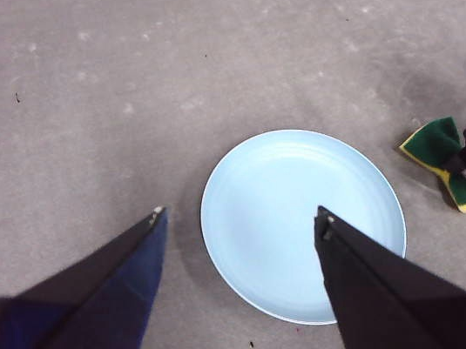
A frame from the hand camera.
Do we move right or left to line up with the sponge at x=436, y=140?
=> Right
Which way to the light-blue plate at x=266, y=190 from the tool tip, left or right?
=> Right
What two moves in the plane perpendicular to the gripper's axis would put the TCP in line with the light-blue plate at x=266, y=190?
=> Right 2.7 cm, down 12.8 cm
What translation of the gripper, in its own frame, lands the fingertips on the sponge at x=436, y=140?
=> Right 21.7 cm, down 8.2 cm, forward 29.7 cm
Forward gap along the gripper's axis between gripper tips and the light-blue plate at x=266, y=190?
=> About 26.6 cm
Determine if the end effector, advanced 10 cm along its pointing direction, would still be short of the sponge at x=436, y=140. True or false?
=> True
